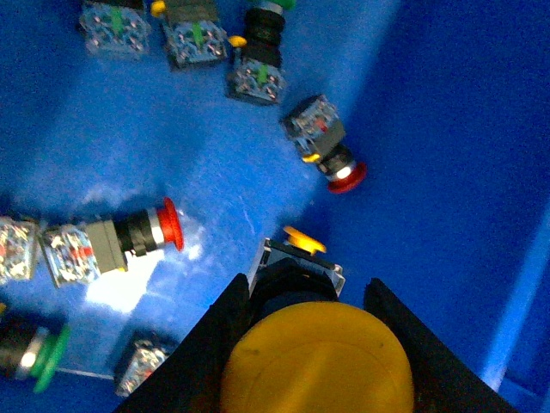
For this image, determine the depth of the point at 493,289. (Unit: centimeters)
16.8 centimeters.
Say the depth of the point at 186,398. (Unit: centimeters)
5.7 centimeters.
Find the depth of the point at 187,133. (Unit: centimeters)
24.7 centimeters.
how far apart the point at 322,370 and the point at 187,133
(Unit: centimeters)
21.5 centimeters.
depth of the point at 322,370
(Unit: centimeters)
6.3 centimeters.
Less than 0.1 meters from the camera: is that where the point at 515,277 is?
Nope.
